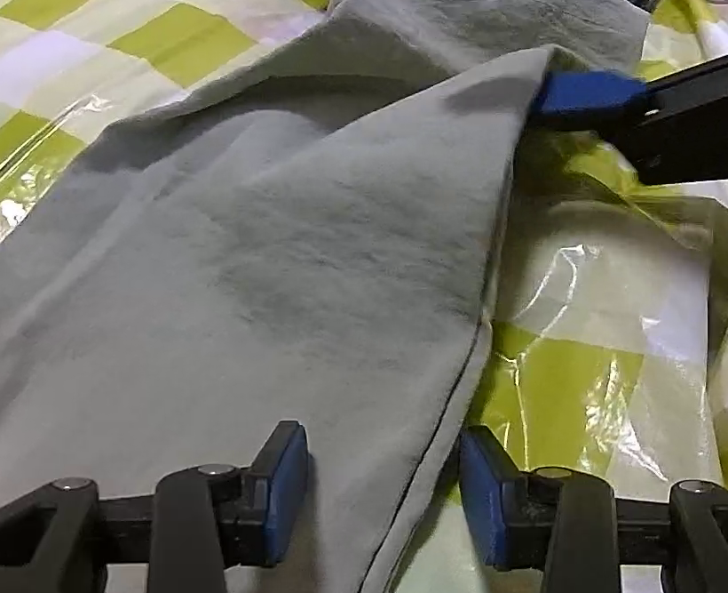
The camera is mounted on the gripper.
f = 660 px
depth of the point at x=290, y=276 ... 7.7 inches
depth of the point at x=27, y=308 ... 7.4 inches
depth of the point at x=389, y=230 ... 7.7 inches
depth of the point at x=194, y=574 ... 2.8 inches
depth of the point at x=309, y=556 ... 5.4 inches
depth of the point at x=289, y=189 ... 8.1 inches
